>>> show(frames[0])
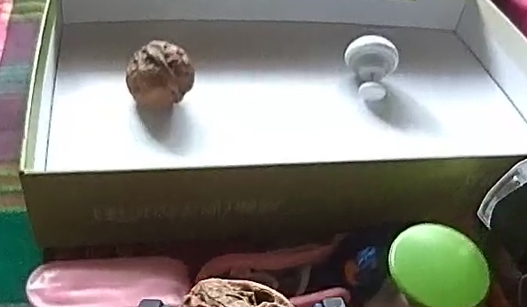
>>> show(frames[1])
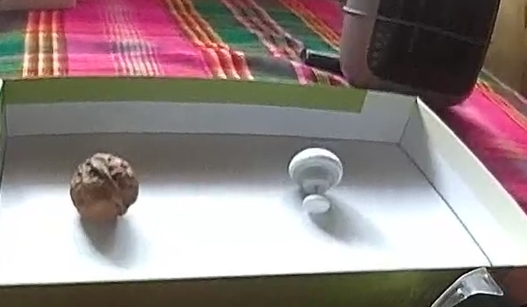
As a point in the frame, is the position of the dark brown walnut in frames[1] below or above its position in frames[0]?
below
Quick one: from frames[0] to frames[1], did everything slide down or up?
down
